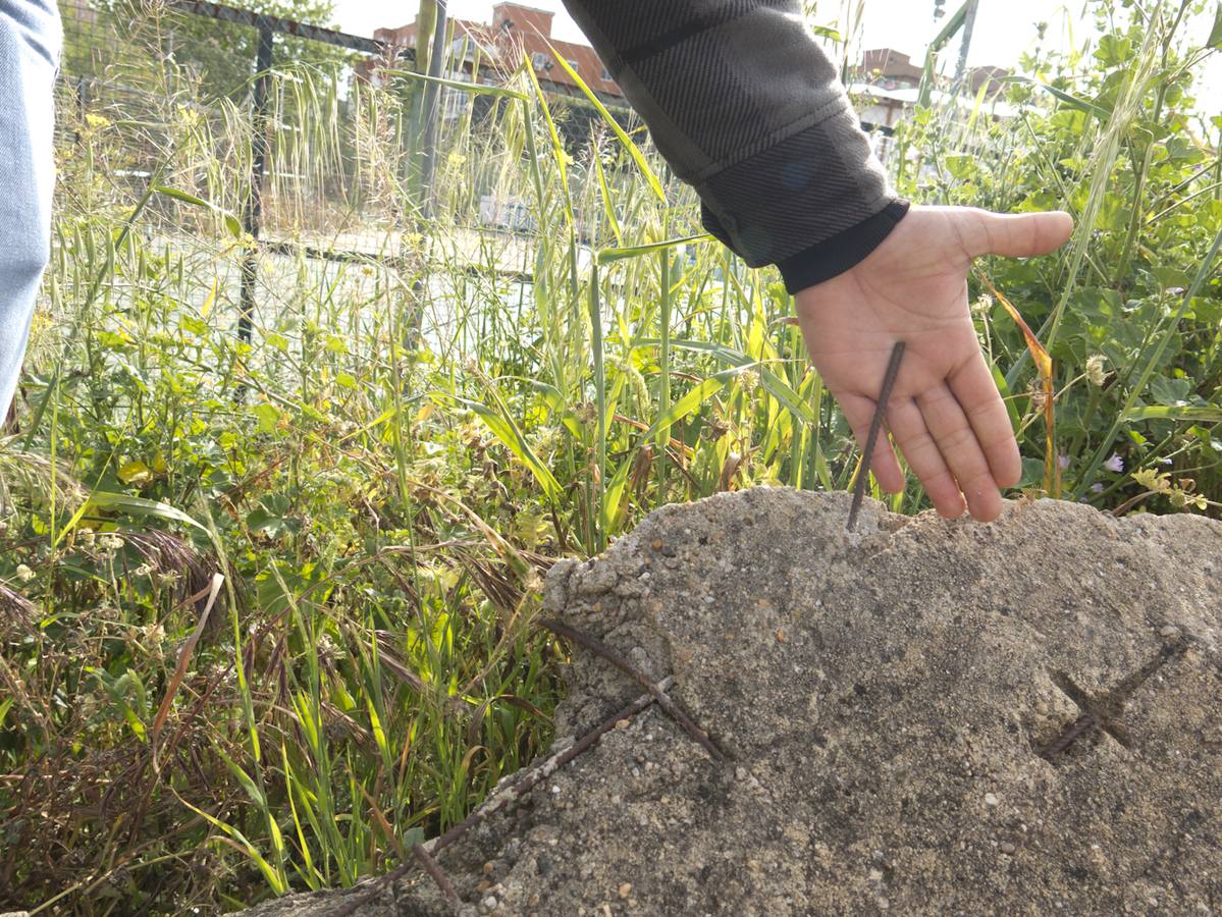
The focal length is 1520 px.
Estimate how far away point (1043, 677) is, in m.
0.870
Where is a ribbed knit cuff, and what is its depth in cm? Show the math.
Position in the image: (841, 250)
Opposite edges: (785, 283), (908, 205)
Apparent size = √((908 − 785)² + (283 − 205)²) = 146 px
Real size ≈ 8.6 cm
Distance from the camera = focal length × real size / apparent size = 1520 × 8.6 / 146 = 89.5 cm
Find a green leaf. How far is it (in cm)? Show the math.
Position in the image: (614, 127)
Opposite edges: (548, 43), (665, 202)
Apparent size = √((665 − 548)² + (202 − 43)²) = 197 px
Real size ≈ 13.8 cm
Distance from the camera = focal length × real size / apparent size = 1520 × 13.8 / 197 = 106.5 cm
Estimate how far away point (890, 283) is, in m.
0.910
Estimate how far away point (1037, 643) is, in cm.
88.7
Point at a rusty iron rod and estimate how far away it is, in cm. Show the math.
Position in the image: (875, 434)
Opposite edges: (848, 529), (900, 340)
Apparent size = √((900 − 848)² + (529 − 340)²) = 196 px
Real size ≈ 11.8 cm
Distance from the camera = focal length × real size / apparent size = 1520 × 11.8 / 196 = 91.5 cm
